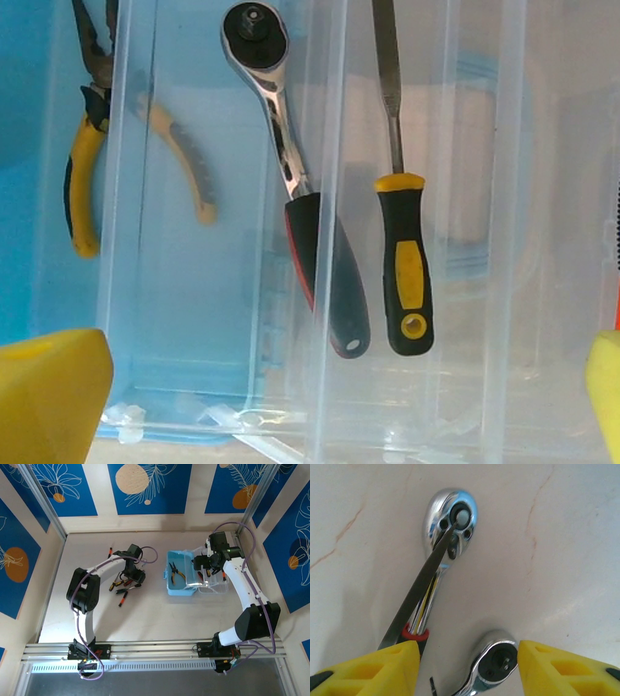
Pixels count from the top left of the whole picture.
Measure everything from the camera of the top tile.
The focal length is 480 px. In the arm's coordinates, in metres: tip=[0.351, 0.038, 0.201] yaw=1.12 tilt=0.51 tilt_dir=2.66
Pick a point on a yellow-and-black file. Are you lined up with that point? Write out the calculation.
Yellow-and-black file: pixel (399, 220)
Spot straight below the gripper: (343, 277)
Gap right in the image ≈ 0.018 m
Gap up in the image ≈ 0.024 m
Image right, in the arm's axes = (cos(yaw), sin(yaw)) = (cos(1.12), sin(1.12)) = (0.436, 0.900)
Image up, in the arm's axes = (-sin(yaw), cos(yaw)) = (-0.900, 0.436)
Move = gap right · image right + gap up · image up = 0.018 · (0.436, 0.900) + 0.024 · (-0.900, 0.436) = (-0.014, 0.027) m
Goal = tip + move = (0.351, 0.038) + (-0.014, 0.027) = (0.337, 0.065) m
Length of the move = √((-0.014)² + 0.027²) = 0.030 m
Lined up (within 0.02 m)? 0.030 ≥ 0.02, so no
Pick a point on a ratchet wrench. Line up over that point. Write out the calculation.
Ratchet wrench: pixel (283, 122)
Spot straight below the gripper: (343, 277)
Gap right in the image ≈ -0.025 m
Gap up in the image ≈ 0.062 m
Image right, in the arm's axes = (cos(yaw), sin(yaw)) = (cos(1.12), sin(1.12)) = (0.436, 0.900)
Image up, in the arm's axes = (-sin(yaw), cos(yaw)) = (-0.900, 0.436)
Move = gap right · image right + gap up · image up = -0.025 · (0.436, 0.900) + 0.062 · (-0.900, 0.436) = (-0.067, 0.005) m
Goal = tip + move = (0.351, 0.038) + (-0.067, 0.005) = (0.284, 0.043) m
Length of the move = √((-0.067)² + 0.005²) = 0.067 m
Lined up already (within 0.02 m)? 0.067 ≥ 0.02, so no
